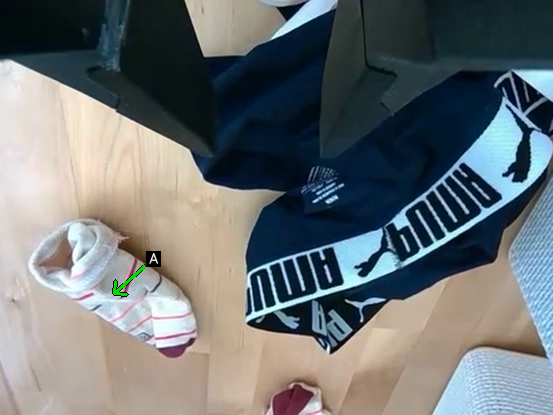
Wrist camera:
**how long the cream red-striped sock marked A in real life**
12.6 cm

